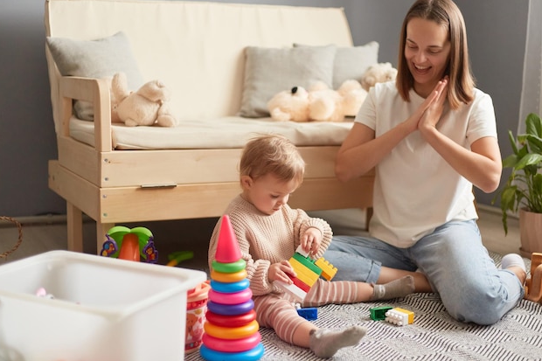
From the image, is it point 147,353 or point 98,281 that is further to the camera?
point 98,281

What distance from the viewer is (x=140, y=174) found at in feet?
6.01

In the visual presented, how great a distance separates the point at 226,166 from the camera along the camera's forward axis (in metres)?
1.95

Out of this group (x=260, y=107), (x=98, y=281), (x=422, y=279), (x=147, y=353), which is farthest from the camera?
(x=260, y=107)

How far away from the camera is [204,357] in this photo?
4.35ft

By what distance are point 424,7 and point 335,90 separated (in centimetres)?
90

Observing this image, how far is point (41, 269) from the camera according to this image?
1343mm

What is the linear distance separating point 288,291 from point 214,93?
1308 millimetres

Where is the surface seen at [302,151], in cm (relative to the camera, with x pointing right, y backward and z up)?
(10, -206, 9)

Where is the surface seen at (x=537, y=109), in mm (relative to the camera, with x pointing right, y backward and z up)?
(1068, -2651, 284)

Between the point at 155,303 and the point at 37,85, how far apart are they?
68.0 inches

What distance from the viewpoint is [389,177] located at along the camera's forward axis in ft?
6.15

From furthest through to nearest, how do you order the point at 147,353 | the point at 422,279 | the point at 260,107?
the point at 260,107
the point at 422,279
the point at 147,353

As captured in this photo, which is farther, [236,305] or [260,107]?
[260,107]

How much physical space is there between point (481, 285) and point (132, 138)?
3.24 feet

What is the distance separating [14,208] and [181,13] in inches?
39.8

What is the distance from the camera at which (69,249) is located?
217 cm

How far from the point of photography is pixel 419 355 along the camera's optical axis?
1.40m

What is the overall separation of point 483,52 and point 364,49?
0.68 m

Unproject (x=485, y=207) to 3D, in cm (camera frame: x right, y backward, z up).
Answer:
(98, -303, -12)

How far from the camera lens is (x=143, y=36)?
2505mm

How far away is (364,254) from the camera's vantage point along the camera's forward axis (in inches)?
71.0

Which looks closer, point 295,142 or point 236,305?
point 236,305
